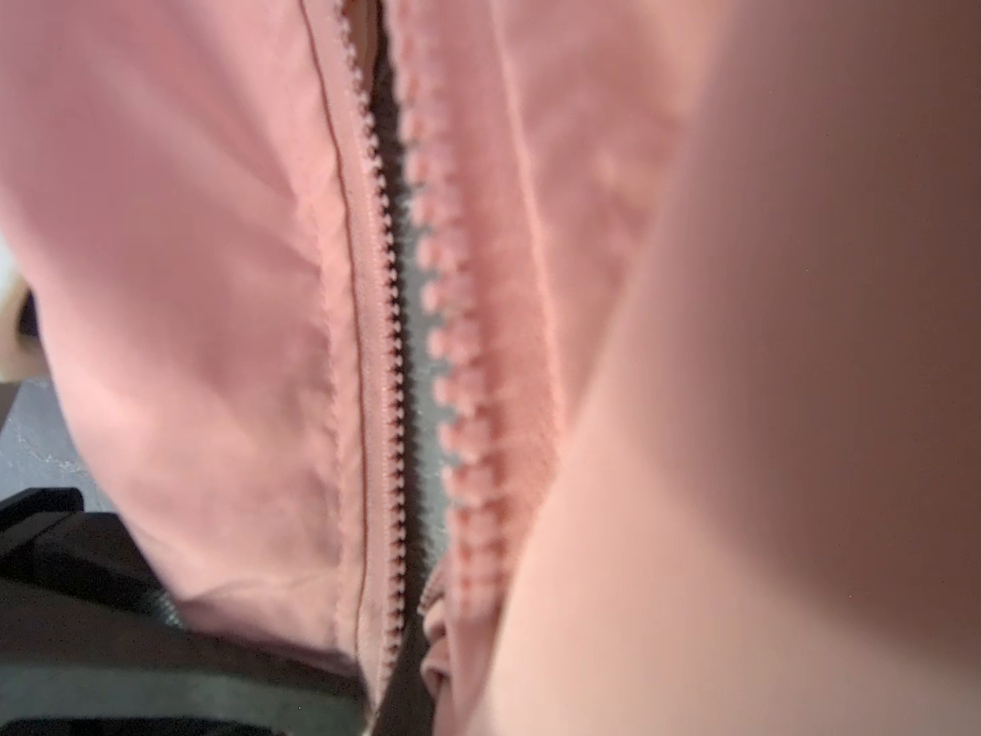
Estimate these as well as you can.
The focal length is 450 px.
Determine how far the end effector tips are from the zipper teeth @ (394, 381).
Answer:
2.0 in.
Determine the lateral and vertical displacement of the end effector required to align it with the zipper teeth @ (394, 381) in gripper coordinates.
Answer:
0.3 in left, then 1.8 in up.
